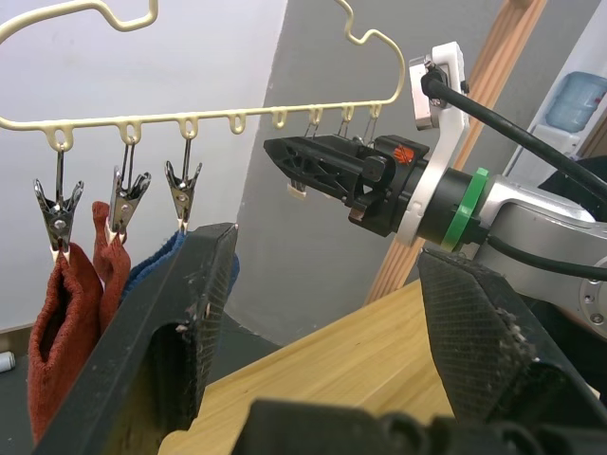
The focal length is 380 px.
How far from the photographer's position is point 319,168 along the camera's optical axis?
0.221m

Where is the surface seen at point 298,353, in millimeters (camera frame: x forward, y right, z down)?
(480, 1, 152)

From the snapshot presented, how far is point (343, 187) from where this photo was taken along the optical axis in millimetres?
221

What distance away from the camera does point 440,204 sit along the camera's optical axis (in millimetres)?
211

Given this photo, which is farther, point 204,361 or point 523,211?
point 523,211

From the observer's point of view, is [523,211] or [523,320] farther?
[523,211]

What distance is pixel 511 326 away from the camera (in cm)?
6.6

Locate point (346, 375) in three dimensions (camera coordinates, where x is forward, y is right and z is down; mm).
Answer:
(454, 59, 172)

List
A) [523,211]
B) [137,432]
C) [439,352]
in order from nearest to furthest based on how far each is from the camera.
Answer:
[137,432] < [439,352] < [523,211]

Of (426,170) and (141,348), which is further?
(426,170)

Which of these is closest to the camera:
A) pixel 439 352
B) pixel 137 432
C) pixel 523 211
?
pixel 137 432

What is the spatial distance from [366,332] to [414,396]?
0.372ft

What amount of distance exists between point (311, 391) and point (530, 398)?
39.2 centimetres

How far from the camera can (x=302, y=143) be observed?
0.742 feet

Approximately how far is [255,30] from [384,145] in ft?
2.709

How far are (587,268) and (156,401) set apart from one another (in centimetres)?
20.2

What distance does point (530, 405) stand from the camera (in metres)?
0.062

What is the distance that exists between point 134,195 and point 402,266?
1.641ft

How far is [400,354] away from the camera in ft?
1.634

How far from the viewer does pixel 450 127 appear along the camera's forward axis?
203mm

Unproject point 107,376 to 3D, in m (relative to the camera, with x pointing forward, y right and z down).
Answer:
(0.055, -0.028, 0.021)

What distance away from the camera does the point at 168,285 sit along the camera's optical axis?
68mm

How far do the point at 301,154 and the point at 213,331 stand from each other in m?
0.162
